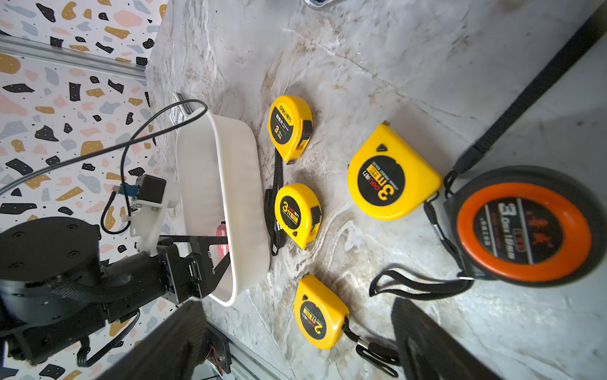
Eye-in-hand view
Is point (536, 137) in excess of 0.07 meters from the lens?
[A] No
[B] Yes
[B] Yes

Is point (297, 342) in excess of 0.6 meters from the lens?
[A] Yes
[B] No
[B] No

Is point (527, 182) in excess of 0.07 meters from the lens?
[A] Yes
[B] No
[A] Yes

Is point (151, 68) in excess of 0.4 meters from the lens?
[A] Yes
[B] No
[A] Yes

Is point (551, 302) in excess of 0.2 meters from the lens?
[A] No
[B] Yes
[A] No

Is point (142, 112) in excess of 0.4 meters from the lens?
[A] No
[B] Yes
[B] Yes

